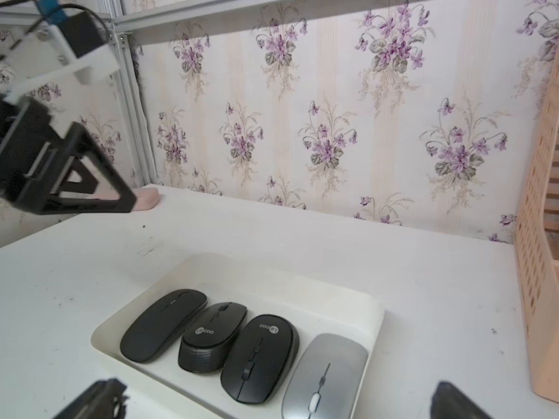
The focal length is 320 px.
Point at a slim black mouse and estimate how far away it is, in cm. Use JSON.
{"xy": [264, 351], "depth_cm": 32.2}
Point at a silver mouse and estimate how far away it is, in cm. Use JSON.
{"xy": [321, 391], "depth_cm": 27.8}
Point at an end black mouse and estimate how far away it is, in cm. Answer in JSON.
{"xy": [159, 325], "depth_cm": 37.3}
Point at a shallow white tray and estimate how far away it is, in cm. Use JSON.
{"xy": [321, 307], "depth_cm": 38.8}
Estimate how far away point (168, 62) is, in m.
0.779
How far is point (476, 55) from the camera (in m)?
0.473
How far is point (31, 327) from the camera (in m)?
0.415
